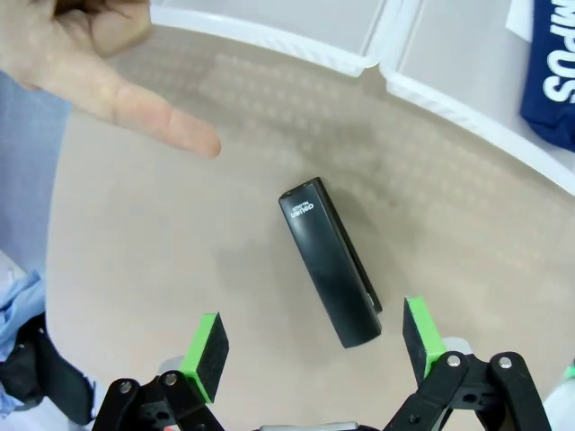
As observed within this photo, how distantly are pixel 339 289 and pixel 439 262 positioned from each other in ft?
0.32

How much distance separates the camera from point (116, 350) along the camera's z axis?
31.9cm

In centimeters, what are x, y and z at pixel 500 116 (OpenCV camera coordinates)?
(16.7, -8.2, 20.9)

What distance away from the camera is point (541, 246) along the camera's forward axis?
0.22 meters

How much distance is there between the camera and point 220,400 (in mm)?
306

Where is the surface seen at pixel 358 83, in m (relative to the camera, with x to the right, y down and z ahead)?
(0.053, -0.103, 0.226)

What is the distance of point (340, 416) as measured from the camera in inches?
11.24

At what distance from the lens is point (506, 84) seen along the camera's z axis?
7.98 inches

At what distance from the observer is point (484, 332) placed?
24.5 centimetres

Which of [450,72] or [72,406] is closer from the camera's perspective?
[450,72]

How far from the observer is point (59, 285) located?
317 mm

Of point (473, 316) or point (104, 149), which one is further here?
point (104, 149)

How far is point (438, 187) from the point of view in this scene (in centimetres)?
23.1

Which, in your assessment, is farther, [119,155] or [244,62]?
[119,155]

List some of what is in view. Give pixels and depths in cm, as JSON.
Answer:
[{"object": "black stapler", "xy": [331, 274], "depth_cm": 20.6}]

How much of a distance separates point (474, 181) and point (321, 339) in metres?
0.18

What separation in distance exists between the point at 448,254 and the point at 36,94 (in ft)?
6.47

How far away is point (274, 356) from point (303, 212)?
14.9 centimetres
